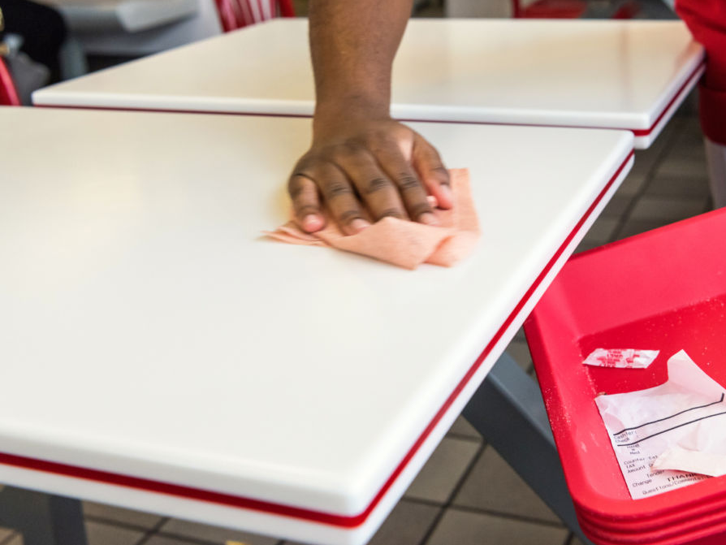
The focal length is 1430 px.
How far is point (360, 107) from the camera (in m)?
1.057
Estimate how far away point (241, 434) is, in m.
0.749
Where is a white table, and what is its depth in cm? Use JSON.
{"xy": [428, 73], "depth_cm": 137.0}
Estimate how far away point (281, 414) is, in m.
0.760
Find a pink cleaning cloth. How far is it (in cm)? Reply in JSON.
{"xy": [404, 232], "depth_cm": 89.4}
